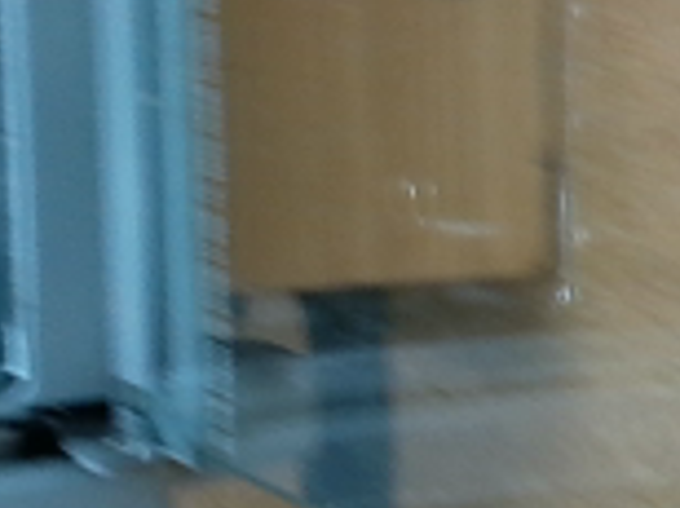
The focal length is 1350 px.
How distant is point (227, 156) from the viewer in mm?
196

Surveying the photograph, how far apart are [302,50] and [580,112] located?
0.044 meters

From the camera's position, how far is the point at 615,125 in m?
0.198

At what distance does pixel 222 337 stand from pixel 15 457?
3.6 centimetres

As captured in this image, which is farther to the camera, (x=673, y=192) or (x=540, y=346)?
(x=540, y=346)

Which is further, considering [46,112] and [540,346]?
[540,346]

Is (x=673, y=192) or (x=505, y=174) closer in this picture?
(x=673, y=192)

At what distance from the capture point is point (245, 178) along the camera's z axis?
0.197m

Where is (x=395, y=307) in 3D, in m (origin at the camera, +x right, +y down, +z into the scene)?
(0.011, 0.011, 0.273)

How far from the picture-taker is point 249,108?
196 millimetres

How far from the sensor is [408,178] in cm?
20.6

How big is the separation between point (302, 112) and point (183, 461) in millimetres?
53

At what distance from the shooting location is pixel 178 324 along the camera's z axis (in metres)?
0.181

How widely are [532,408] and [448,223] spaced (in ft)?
0.130

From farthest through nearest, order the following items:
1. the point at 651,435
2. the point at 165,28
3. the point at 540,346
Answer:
the point at 540,346, the point at 651,435, the point at 165,28

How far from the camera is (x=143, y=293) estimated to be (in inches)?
7.33

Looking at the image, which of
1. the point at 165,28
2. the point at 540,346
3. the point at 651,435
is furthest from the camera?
the point at 540,346

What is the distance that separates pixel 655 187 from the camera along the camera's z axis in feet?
0.623

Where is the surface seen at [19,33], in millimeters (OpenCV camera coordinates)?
(-45, -31, 188)

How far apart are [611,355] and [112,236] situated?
7.6cm

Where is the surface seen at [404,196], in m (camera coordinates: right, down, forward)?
(0.010, -0.009, 0.207)

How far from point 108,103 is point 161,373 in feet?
0.125

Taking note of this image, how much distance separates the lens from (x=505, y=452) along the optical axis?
0.239 m
